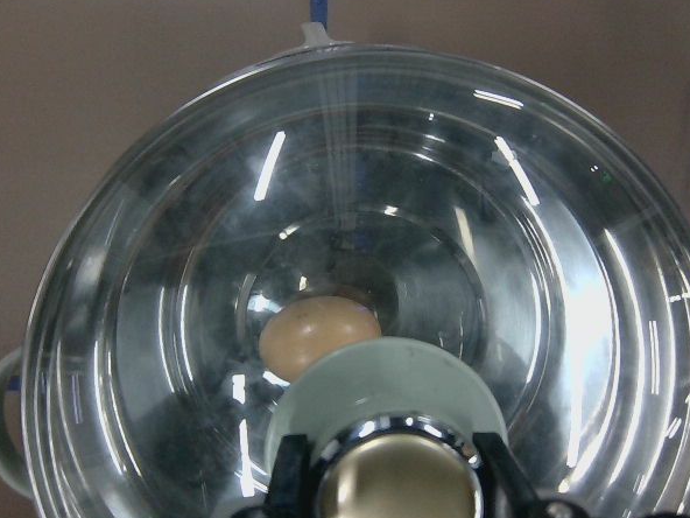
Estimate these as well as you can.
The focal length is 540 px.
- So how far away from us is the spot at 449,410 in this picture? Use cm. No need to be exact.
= 15
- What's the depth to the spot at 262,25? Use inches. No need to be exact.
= 12
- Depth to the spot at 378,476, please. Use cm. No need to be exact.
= 13
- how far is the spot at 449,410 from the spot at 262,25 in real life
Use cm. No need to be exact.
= 25
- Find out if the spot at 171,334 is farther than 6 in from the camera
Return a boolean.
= true
